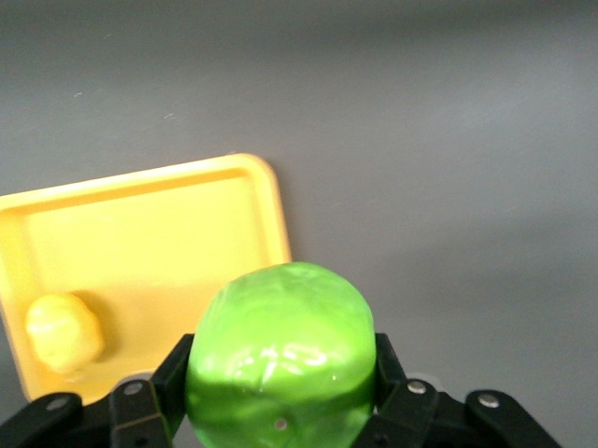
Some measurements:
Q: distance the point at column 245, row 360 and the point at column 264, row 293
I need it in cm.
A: 2.9 cm
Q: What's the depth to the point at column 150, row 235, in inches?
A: 16.6 in
